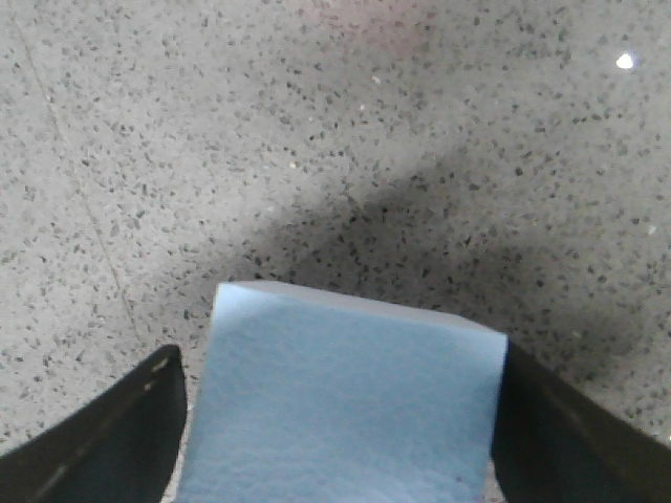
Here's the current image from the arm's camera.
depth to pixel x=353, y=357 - 10.0 cm.
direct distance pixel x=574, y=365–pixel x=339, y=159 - 9.7 cm.
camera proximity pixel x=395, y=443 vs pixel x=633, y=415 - Pixel x=395, y=443.
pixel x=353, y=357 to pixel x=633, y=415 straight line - 10.7 cm.
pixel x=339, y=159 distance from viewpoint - 17.0 cm.
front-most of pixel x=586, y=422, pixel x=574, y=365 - Pixel x=586, y=422.
